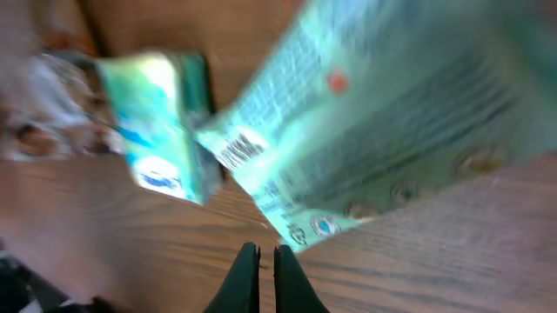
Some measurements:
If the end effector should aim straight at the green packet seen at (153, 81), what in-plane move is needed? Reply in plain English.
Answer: You'd go 2.2 inches left and 1.9 inches up.
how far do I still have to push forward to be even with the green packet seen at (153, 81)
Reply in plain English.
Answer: The green packet seen at (153, 81) is 2.3 inches ahead.
